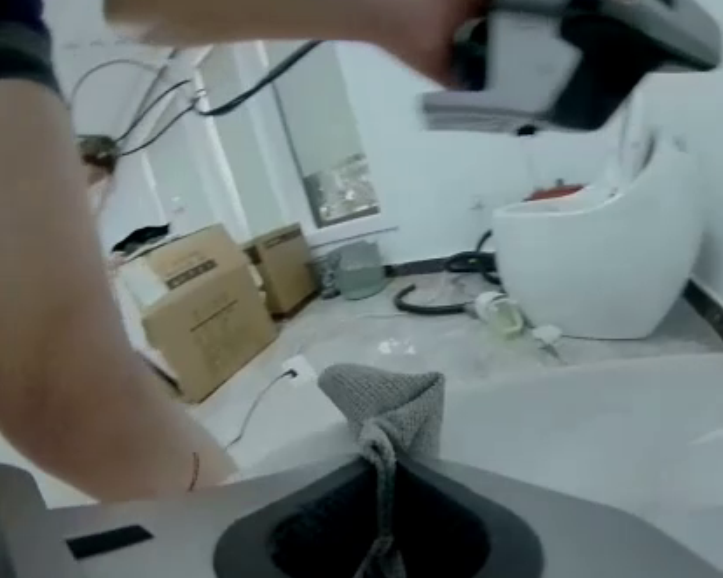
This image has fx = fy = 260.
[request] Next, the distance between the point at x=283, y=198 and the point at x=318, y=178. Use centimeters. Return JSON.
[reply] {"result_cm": 35.3}
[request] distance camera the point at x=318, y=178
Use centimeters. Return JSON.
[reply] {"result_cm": 218.4}
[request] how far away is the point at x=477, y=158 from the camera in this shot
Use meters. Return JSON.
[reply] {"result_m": 1.350}
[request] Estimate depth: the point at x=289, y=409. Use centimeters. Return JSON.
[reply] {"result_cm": 83.1}
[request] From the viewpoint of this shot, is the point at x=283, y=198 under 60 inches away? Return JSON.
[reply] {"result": false}
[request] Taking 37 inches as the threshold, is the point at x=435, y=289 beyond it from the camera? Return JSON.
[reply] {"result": true}
